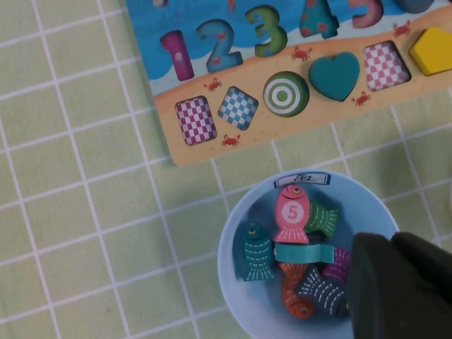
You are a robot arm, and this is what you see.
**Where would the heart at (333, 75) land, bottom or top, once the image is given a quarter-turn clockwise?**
bottom

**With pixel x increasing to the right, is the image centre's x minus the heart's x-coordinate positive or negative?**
negative

